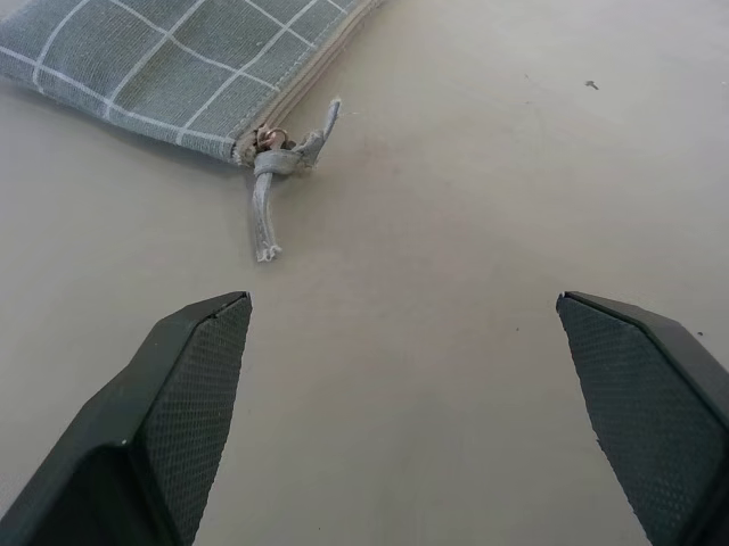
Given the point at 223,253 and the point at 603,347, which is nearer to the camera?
the point at 603,347

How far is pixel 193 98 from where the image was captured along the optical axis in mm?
170

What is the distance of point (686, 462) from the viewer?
61mm

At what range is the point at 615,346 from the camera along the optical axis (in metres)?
0.08

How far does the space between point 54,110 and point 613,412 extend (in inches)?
8.69

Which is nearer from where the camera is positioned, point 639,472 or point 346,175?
point 639,472

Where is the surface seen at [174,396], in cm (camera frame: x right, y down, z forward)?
(-2.7, 1.7, 6.5)

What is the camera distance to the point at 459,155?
18.7cm

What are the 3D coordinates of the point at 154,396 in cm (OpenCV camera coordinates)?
(-2.8, 1.6, 6.1)

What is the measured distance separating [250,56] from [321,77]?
0.03 m

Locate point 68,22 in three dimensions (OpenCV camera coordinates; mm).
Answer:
(-121, -104, 183)

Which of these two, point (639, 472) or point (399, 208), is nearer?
point (639, 472)

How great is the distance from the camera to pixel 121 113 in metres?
0.17

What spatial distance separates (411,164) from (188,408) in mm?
137

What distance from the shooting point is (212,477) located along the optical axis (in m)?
0.08

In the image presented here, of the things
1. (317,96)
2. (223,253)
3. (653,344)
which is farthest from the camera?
(317,96)

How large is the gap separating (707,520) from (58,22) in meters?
0.25

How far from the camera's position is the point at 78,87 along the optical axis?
6.72 inches

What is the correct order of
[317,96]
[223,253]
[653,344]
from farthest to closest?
[317,96], [223,253], [653,344]

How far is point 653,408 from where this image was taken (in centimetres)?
6.8

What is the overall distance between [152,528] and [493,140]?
0.583 feet

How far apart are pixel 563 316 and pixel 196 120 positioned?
0.14 m

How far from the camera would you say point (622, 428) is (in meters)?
0.08
